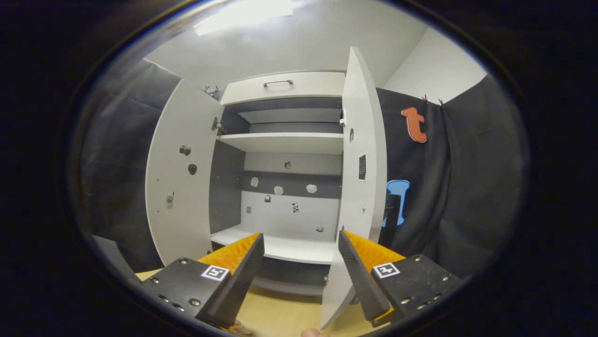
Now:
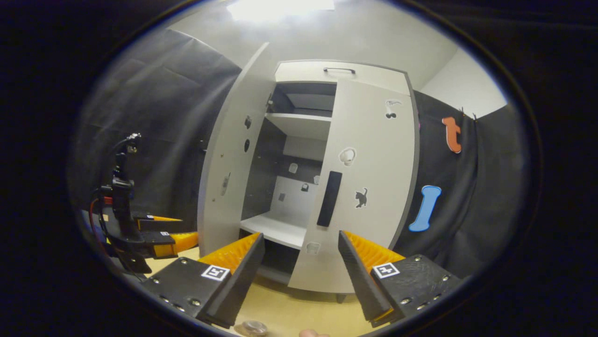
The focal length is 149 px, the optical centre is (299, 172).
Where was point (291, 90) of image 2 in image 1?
[240, 109]
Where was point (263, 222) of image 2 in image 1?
[235, 234]
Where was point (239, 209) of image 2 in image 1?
[206, 224]
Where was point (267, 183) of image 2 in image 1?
[233, 198]
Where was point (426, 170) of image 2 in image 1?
[389, 165]
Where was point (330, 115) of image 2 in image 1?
[282, 126]
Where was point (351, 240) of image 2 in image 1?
on the gripper
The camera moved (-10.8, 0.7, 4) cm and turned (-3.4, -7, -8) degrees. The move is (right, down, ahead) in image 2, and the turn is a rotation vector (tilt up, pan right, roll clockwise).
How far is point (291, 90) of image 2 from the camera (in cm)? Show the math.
Same point in image 1: (240, 109)
Lens distortion: too large to triangulate
Depth by eye ≈ 50.8 cm
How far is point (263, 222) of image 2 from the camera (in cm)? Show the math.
Same point in image 1: (235, 234)
Lens distortion: too large to triangulate
Depth by eye ≈ 56.0 cm
